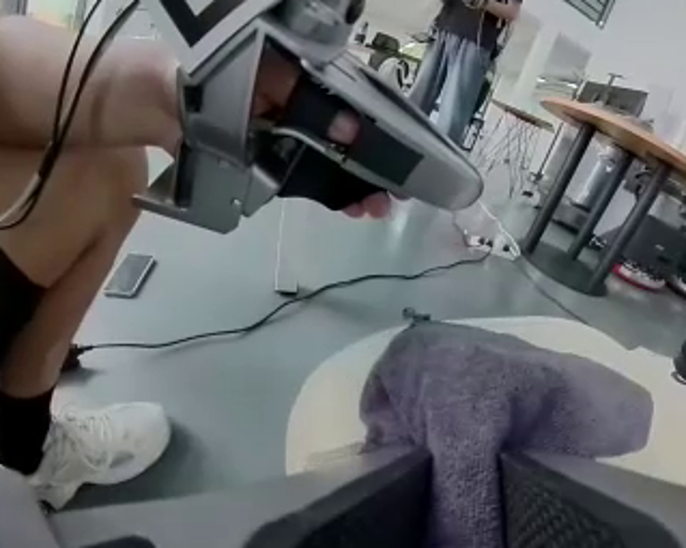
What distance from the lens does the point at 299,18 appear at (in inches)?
4.59

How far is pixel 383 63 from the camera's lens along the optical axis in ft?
11.087

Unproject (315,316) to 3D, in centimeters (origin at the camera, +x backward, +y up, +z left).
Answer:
(-81.1, -10.3, 6.9)

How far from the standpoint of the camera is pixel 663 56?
2233mm

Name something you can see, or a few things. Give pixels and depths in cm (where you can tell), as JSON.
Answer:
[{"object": "cloth", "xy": [502, 394], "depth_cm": 9.6}, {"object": "bin lid", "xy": [334, 394]}]

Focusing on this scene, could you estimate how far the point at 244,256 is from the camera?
3.180ft

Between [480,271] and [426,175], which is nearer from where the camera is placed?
[426,175]

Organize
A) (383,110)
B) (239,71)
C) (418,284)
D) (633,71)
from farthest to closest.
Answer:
(633,71) → (418,284) → (383,110) → (239,71)

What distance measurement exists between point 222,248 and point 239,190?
2.869 feet

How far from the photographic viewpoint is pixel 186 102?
12.3 centimetres

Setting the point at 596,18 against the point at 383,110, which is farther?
the point at 596,18

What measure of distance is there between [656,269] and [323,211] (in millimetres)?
2086

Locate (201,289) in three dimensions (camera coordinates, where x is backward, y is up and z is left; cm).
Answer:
(-82.4, -3.4, 35.0)

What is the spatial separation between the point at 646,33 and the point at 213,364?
5.626 m

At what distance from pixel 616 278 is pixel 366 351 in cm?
213.4

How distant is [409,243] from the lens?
126.9 centimetres

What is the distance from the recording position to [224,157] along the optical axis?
0.149 meters

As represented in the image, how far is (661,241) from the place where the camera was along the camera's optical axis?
1340mm
